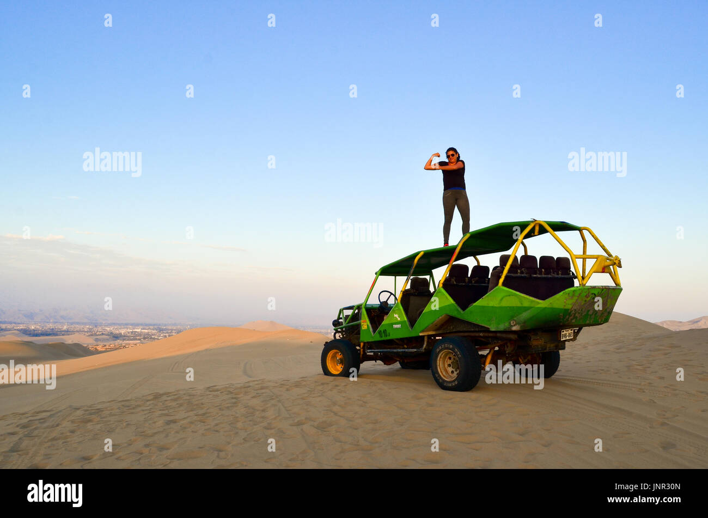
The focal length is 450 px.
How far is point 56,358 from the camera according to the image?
1198 inches

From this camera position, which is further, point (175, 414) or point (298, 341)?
point (298, 341)

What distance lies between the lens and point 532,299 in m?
6.79

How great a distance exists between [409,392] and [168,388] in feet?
22.0

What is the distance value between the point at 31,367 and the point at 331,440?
82.0 ft

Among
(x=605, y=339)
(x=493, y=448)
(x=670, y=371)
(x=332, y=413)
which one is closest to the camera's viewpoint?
(x=493, y=448)

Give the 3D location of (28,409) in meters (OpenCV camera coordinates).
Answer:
(-6.57, 3.04, 9.10)

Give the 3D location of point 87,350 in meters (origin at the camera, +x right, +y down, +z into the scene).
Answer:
(-23.33, 8.02, 39.56)

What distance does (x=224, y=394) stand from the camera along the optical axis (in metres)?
8.91

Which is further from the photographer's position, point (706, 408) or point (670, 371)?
point (670, 371)

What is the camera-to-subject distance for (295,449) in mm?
5113

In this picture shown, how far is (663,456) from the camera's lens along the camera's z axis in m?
4.69

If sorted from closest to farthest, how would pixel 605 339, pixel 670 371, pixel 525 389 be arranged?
pixel 525 389, pixel 670 371, pixel 605 339

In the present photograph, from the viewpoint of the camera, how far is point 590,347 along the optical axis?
16.2 metres

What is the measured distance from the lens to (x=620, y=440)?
16.9 ft

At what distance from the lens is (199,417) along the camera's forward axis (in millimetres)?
6820

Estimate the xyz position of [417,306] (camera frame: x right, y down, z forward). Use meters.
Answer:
(1.40, 1.05, 9.88)

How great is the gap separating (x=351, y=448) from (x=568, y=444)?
7.84ft

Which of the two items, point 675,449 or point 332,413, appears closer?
point 675,449

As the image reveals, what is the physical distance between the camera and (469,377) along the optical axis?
24.6 feet

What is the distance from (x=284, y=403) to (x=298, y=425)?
1538mm

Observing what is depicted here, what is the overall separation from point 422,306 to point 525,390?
2804mm
